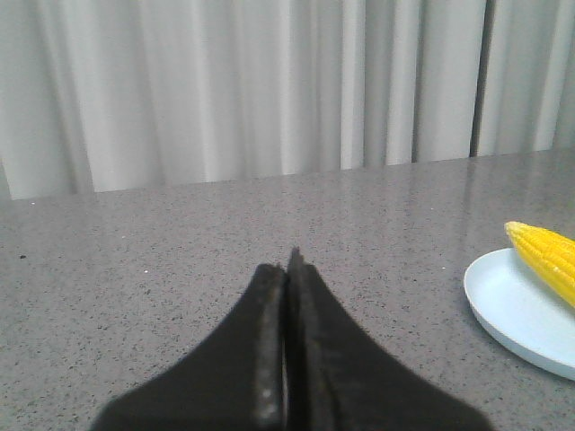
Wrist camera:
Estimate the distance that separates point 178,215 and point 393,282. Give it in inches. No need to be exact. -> 13
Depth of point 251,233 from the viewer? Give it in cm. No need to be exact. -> 57
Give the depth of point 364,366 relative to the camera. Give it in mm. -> 71
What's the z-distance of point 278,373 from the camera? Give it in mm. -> 72
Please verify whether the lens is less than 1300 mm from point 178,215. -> yes
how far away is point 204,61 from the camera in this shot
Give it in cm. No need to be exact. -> 69
